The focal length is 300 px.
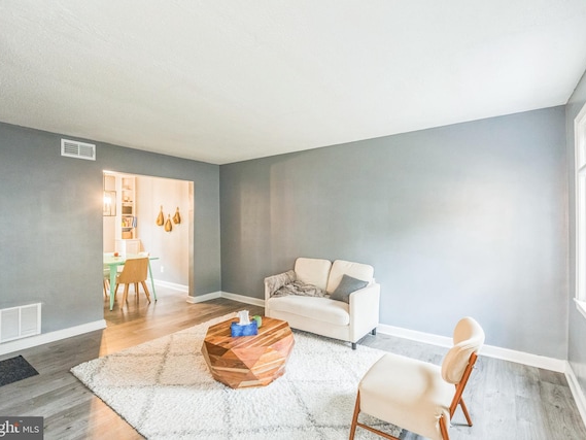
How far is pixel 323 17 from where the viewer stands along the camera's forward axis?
5.23 ft

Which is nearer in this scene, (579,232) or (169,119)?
(579,232)

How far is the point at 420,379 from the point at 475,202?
2.17 m

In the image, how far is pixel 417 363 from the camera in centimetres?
205

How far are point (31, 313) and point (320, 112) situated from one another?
13.2ft

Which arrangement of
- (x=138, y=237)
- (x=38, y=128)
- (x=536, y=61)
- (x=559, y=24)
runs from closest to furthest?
1. (x=559, y=24)
2. (x=536, y=61)
3. (x=38, y=128)
4. (x=138, y=237)

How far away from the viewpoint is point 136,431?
6.71 feet

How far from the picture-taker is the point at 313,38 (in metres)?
1.78

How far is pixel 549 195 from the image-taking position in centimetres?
280

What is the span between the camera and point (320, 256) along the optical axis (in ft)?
14.5

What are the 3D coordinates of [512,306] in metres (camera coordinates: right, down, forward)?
(2.25, 0.89, 2.97)

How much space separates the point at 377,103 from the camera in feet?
9.08

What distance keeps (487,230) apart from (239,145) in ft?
10.9

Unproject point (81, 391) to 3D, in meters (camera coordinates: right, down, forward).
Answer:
(-1.76, 1.43, 2.53)

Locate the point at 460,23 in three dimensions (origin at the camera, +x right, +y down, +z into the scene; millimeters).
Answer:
(939, -1097, 1626)

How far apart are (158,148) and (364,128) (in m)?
3.07

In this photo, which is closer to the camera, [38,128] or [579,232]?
[579,232]

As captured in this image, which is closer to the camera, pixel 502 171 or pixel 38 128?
pixel 502 171

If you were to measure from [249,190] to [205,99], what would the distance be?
8.72 feet

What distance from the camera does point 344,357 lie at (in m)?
3.11

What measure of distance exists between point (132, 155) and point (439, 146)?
13.9ft

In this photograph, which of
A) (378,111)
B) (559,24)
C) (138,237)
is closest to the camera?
(559,24)

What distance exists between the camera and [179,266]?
20.5 feet
